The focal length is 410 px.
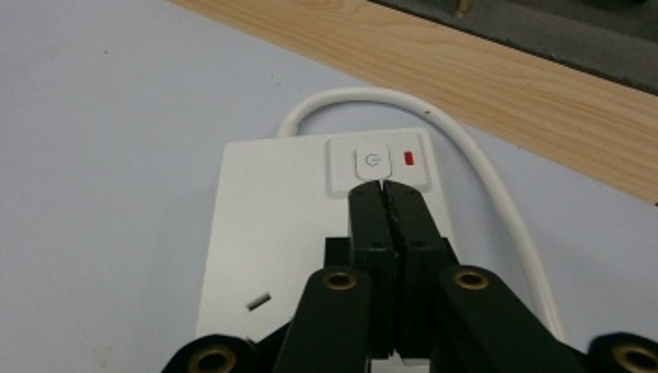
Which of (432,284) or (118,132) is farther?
(118,132)

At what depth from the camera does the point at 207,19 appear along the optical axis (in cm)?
26.8

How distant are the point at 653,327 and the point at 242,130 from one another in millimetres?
189

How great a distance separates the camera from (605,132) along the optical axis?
212mm

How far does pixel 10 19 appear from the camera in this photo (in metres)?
0.289

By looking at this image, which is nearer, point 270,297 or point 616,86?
point 270,297

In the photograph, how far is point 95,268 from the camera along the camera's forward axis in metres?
0.169

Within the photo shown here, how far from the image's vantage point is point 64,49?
0.862 ft

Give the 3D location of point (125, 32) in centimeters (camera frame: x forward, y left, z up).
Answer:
(26.8, 13.2, 10.0)

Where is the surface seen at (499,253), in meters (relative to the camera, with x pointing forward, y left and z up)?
(0.155, -0.067, -0.026)

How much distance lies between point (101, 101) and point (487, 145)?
0.208 meters

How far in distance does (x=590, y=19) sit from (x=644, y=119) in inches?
51.97

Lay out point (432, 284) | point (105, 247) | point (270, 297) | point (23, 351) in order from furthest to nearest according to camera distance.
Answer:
1. point (105, 247)
2. point (23, 351)
3. point (270, 297)
4. point (432, 284)

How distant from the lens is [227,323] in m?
0.125

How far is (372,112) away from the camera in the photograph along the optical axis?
0.664 ft

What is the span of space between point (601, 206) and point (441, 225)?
0.290ft

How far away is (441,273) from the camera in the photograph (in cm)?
7.1
